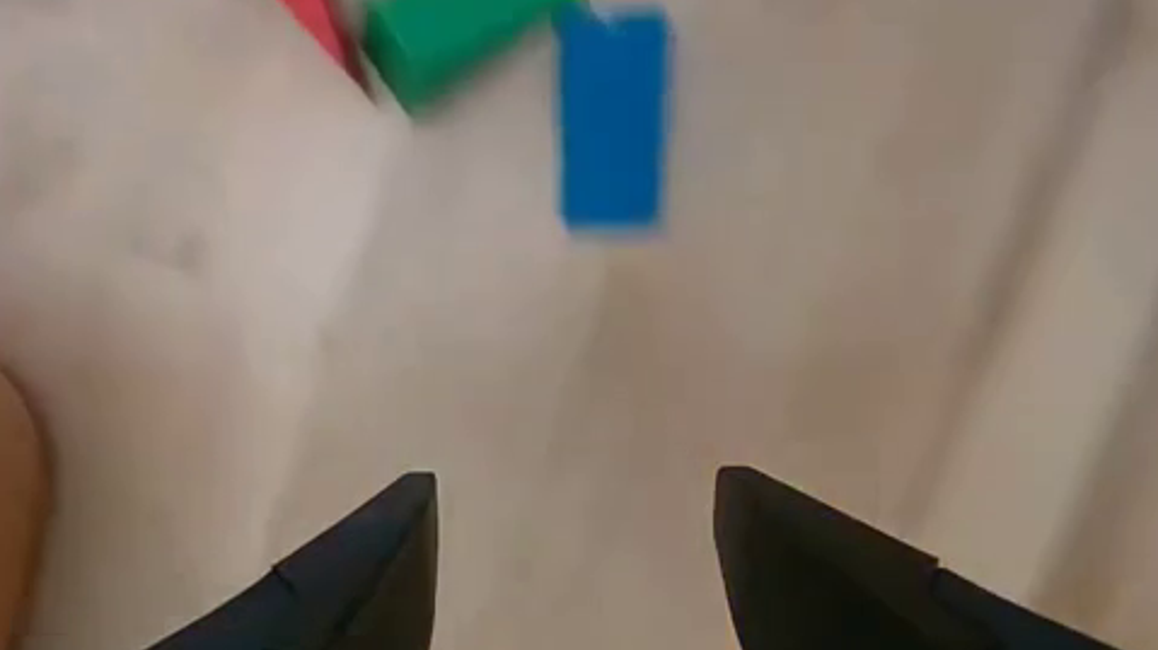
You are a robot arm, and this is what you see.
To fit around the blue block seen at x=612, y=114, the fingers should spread 3 cm.
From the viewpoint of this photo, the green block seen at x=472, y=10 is 22 cm away.
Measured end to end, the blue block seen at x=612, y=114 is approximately 6 cm.
